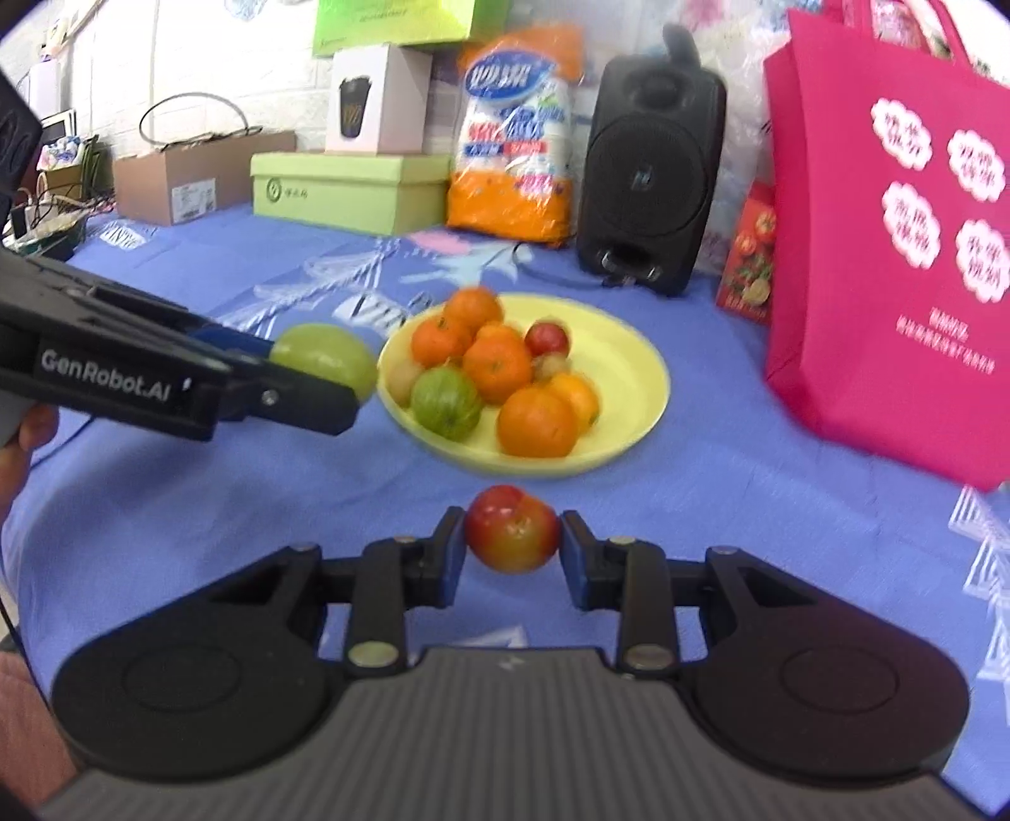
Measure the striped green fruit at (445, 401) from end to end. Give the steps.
Physical size ~ 4.0 cm
Endpoints: (413, 385), (479, 418)
Size in pixels = sqrt((479 - 413)**2 + (418 - 385)**2) = 74 px
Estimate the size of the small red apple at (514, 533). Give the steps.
Physical size ~ 2.7 cm
Endpoints: (468, 508), (553, 554)
Size in pixels = sqrt((553 - 468)**2 + (554 - 508)**2) = 97 px
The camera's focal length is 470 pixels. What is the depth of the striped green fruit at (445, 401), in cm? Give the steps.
Depth = focal length * physical size / size in pixels = 470 * 4.0 / 74 = 25.4 cm
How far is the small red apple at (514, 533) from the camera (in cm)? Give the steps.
Depth = focal length * physical size / size in pixels = 470 * 2.7 / 97 = 13.1 cm
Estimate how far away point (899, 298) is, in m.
0.251
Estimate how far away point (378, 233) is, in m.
0.490
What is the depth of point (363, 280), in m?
0.408
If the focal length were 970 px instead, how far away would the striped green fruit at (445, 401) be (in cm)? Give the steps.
Depth = focal length * physical size / size in pixels = 970 * 4.0 / 74 = 52.4 cm
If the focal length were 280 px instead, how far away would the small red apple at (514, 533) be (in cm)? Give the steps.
Depth = focal length * physical size / size in pixels = 280 * 2.7 / 97 = 7.8 cm
